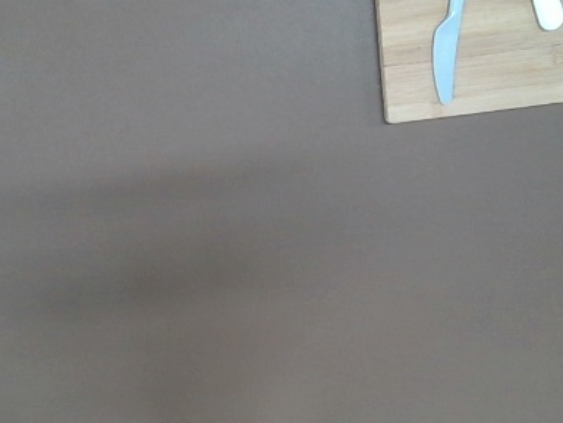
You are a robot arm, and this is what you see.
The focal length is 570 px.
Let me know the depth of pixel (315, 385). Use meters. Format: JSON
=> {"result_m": 0.642}
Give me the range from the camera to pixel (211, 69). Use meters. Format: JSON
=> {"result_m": 0.566}
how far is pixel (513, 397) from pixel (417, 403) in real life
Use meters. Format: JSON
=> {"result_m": 0.109}
